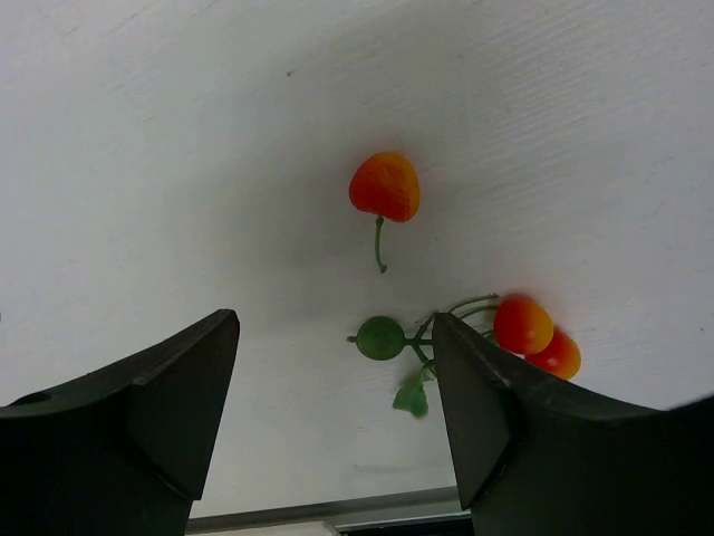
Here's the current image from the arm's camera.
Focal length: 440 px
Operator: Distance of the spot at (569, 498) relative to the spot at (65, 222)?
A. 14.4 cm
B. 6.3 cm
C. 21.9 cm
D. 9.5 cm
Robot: C
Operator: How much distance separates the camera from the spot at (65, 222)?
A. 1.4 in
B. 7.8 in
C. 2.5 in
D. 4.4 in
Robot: B
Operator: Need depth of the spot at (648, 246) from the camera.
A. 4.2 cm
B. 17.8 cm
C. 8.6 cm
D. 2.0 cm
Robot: B
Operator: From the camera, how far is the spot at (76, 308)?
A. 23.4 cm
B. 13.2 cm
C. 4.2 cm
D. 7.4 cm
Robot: A
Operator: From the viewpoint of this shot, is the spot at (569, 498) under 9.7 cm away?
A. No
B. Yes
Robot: B
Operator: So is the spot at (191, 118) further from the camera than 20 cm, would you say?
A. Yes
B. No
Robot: B
